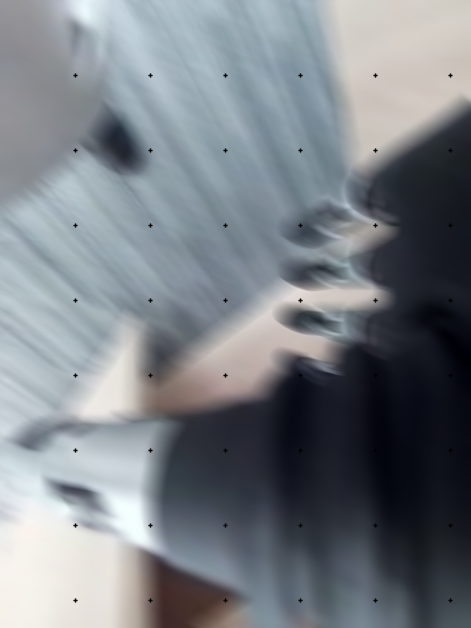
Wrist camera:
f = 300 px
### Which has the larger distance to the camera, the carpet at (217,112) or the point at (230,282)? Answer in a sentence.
The point at (230,282) is further away.

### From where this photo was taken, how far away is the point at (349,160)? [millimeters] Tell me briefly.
Roughly 568 mm.

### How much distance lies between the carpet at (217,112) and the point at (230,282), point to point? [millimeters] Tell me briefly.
Approximately 282 mm.

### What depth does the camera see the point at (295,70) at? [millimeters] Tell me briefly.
489 mm from the camera.

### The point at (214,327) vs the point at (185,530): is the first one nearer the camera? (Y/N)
N.

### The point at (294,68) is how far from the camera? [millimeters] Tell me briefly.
Somewhere near 487 mm.

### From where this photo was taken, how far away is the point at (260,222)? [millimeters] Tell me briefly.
575 mm or so.

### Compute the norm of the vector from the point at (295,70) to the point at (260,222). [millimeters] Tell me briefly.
About 232 mm.

